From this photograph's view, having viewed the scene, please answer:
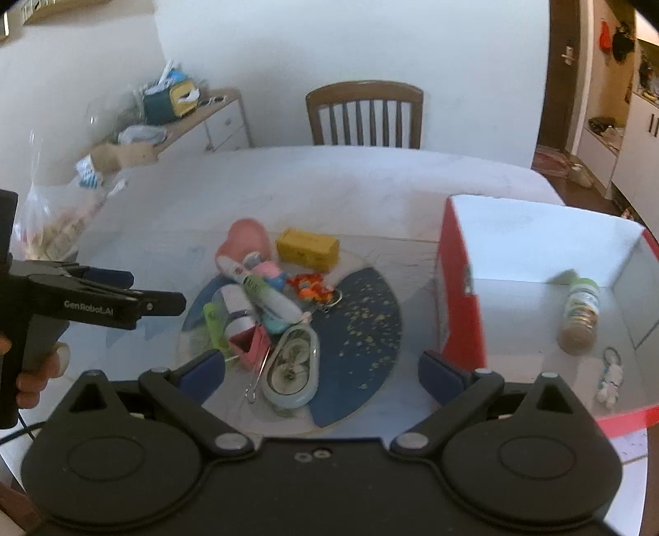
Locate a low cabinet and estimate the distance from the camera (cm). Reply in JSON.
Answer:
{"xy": [198, 120], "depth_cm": 92.6}

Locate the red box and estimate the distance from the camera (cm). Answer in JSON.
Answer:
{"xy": [459, 285], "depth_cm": 22.0}

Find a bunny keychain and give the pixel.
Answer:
(610,382)

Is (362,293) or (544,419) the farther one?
(362,293)

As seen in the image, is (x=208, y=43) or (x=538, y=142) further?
(x=538, y=142)

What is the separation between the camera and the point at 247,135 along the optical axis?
1279 millimetres

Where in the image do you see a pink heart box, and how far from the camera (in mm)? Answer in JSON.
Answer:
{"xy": [243, 237], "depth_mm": 366}

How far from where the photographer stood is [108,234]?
0.52m

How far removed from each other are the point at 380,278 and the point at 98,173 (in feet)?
2.91

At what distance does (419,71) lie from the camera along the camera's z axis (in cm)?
93.7

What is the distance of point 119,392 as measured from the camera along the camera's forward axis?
72 millimetres

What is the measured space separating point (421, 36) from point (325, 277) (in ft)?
3.56

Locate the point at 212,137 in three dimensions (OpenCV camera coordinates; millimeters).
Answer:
(-419, -553, 1020)

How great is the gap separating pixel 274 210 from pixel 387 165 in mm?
234

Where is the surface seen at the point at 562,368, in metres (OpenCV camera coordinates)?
(0.248, 0.088, 0.238)

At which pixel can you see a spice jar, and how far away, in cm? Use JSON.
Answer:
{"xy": [579, 311], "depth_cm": 23.1}

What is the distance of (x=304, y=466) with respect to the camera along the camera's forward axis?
5.0 centimetres

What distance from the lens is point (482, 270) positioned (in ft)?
1.05

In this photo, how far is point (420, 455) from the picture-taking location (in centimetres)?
5.3

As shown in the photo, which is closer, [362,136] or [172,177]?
[172,177]

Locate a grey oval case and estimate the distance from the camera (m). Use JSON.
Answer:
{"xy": [293, 363], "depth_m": 0.276}

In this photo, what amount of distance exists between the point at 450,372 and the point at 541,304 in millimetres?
291

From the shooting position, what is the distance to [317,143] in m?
1.17
